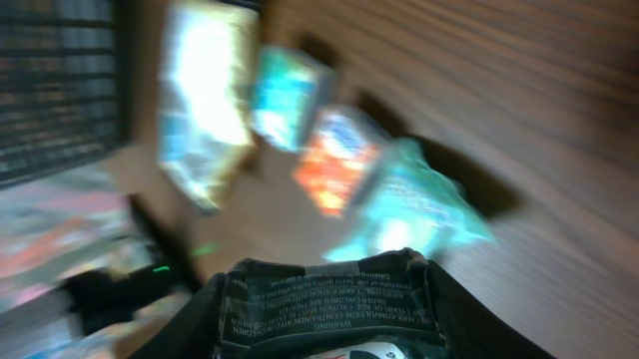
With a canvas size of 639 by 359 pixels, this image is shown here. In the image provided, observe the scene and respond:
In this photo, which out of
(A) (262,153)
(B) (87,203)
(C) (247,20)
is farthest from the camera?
(B) (87,203)

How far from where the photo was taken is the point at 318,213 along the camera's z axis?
30.7cm

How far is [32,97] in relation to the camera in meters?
0.421

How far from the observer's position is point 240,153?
1.095ft

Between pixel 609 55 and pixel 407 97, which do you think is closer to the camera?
pixel 609 55

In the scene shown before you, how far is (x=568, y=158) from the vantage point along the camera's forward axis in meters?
0.168

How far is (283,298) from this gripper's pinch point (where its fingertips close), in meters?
0.022

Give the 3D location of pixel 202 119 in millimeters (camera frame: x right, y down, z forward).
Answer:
(-124, -64, 351)

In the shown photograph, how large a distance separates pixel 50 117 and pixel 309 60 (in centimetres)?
41.5

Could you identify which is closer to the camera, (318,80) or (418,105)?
(418,105)

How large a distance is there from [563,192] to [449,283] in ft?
0.456

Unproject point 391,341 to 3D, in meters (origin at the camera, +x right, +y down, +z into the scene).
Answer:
(0.017, 0.036, 0.071)

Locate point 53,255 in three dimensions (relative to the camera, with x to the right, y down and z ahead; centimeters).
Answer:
(-84.9, 25.1, 103.4)

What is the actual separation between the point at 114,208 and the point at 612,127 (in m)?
1.267

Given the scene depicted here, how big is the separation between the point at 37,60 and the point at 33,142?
0.122 metres

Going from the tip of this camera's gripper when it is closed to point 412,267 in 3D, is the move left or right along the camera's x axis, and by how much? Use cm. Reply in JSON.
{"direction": "right", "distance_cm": 2.5}

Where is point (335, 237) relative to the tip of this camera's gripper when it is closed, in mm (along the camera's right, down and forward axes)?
(18, 20, 205)

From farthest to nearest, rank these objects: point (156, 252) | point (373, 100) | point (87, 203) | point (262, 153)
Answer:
point (87, 203) > point (156, 252) > point (262, 153) > point (373, 100)

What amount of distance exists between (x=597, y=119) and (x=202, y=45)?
0.294 m

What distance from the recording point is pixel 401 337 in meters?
0.072

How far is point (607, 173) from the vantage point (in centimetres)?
15.9

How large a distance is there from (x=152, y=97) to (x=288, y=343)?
0.512 m

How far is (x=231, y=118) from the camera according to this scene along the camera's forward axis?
0.322m

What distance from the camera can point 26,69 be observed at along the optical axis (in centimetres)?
39.9

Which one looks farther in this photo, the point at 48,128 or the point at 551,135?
the point at 48,128

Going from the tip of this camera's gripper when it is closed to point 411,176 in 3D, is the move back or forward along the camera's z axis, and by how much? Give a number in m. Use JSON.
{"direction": "forward", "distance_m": 0.111}

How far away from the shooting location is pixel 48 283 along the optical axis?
107.9 centimetres
